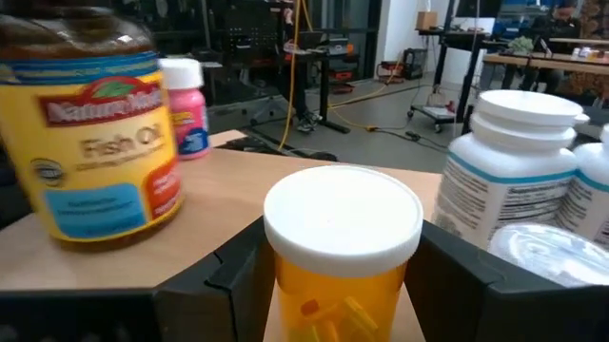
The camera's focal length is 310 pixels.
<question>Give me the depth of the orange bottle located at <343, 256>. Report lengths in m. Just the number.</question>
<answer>0.071</answer>
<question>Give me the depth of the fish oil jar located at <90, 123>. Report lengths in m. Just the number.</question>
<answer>0.129</answer>
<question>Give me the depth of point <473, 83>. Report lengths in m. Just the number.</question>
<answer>3.244</answer>
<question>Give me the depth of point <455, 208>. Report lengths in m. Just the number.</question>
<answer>0.157</answer>
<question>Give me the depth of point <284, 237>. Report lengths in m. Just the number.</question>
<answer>0.075</answer>
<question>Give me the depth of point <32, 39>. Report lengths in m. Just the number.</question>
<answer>0.117</answer>
